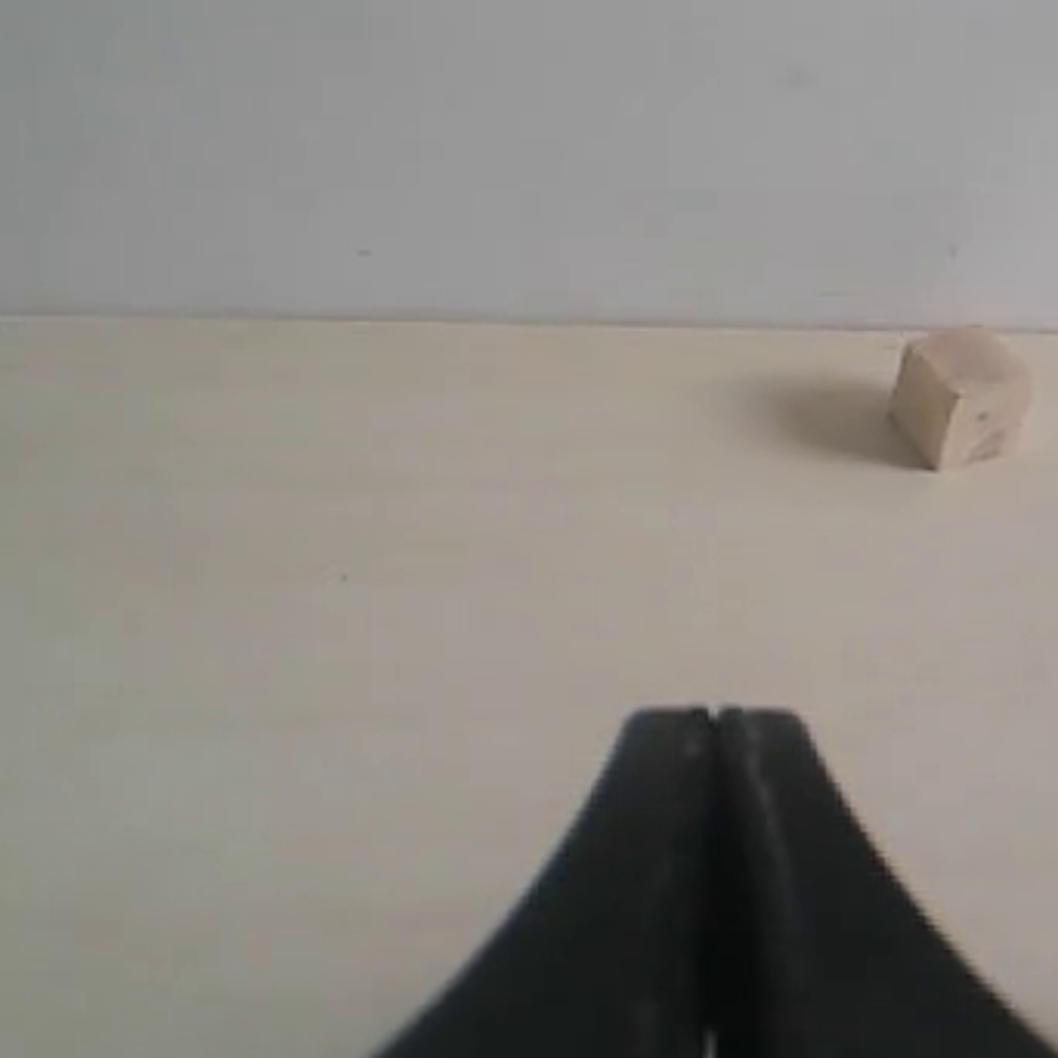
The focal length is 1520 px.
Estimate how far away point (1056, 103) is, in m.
0.622
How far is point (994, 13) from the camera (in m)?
0.592
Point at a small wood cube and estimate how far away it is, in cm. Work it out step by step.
Position in the image: (960, 394)
Endpoints: (891, 411), (1027, 381)
Apparent span = sqrt((1027 - 891)^2 + (411 - 381)^2) = 139 px
Physical span: about 5.9 cm
Distance = focal length * physical span / apparent span = 1520 * 5.9 / 139 = 64.5 cm
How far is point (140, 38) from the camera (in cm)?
56.3
